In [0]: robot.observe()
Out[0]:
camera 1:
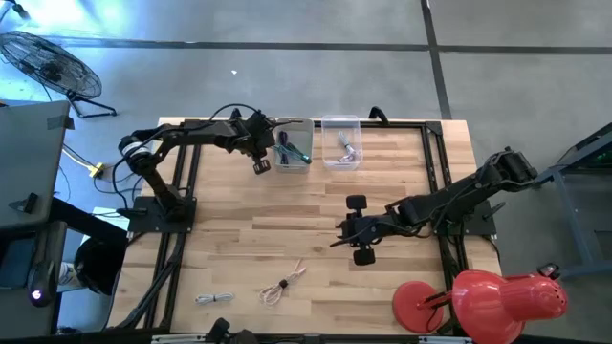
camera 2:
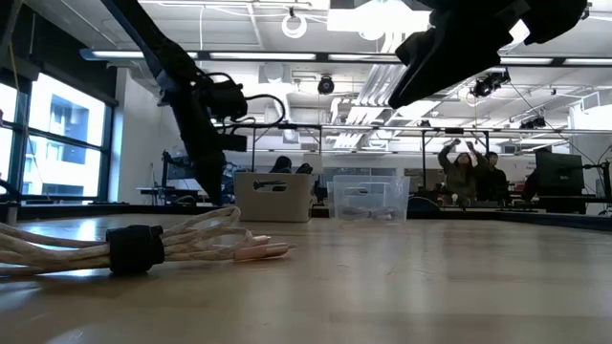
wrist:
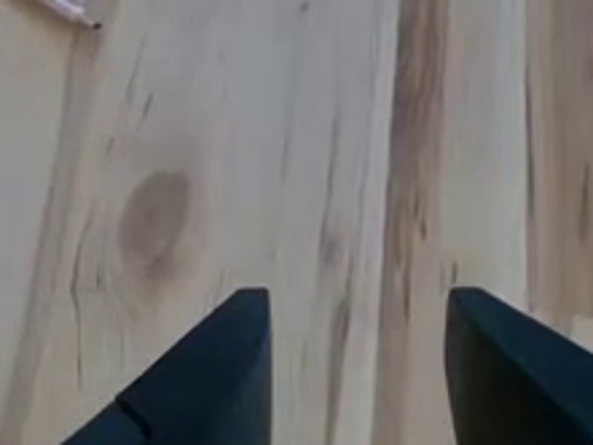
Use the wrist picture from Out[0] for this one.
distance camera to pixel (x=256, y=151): 0.255 m.
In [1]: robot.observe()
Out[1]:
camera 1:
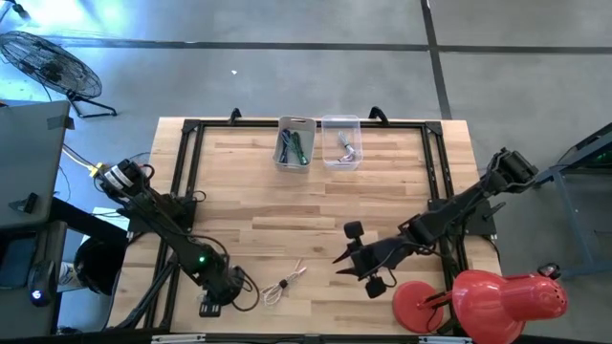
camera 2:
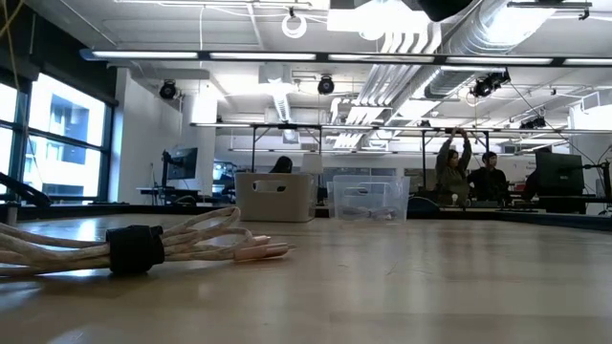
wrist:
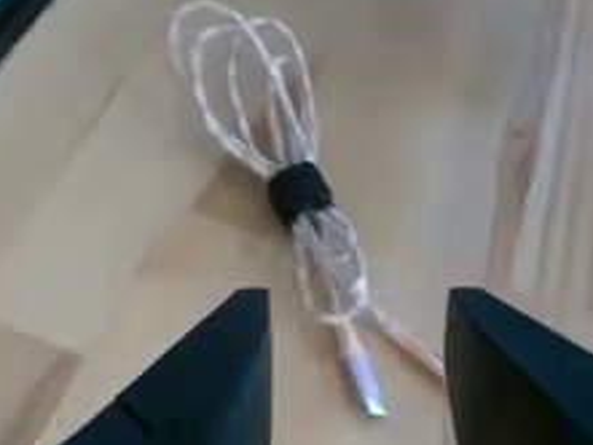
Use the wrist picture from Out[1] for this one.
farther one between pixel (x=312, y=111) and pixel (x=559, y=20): Pixel (x=559, y=20).
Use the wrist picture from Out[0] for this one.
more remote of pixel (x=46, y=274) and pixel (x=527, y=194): Pixel (x=527, y=194).
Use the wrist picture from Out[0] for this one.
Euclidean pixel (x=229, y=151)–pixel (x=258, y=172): 0.011 m.
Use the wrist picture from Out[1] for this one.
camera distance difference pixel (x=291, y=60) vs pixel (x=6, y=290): 0.088 m.
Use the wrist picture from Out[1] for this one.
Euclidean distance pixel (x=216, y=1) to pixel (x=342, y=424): 0.214 m.
